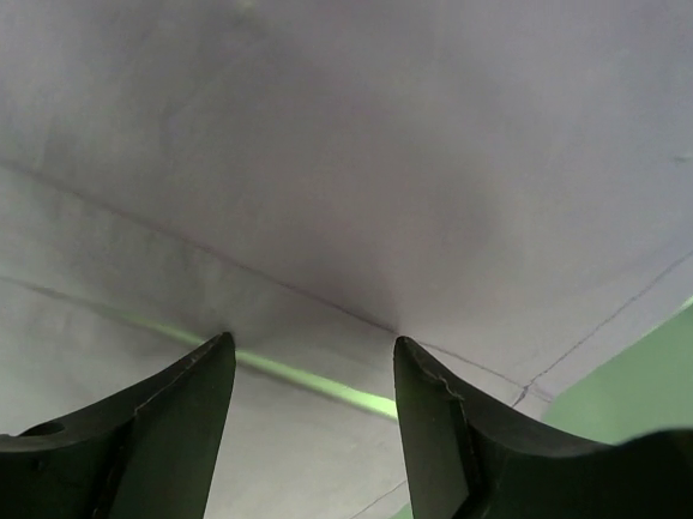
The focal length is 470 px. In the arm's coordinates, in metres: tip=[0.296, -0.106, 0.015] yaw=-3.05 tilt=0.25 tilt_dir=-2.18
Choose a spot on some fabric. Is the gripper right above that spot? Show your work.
Fabric: at (317, 179)
Where the gripper would land: (310, 335)
Offset right in the picture ≈ 0.002 m
Offset up in the picture ≈ 0.055 m
Picture right, in the arm's axes = (cos(yaw), sin(yaw)) = (cos(-3.05), sin(-3.05)) = (-0.996, -0.091)
Picture up, in the arm's axes = (-sin(yaw), cos(yaw)) = (0.091, -0.996)
Move = offset right · picture right + offset up · picture up = 0.002 · (-0.996, -0.091) + 0.055 · (0.091, -0.996) = (0.003, -0.055) m
New position = tip + move = (0.296, -0.106) + (0.003, -0.055) = (0.299, -0.161) m
Length of the move = √(0.003² + (-0.055)²) = 0.055 m
Lined up (within 0.02 m)? 0.055 ≥ 0.02, so no
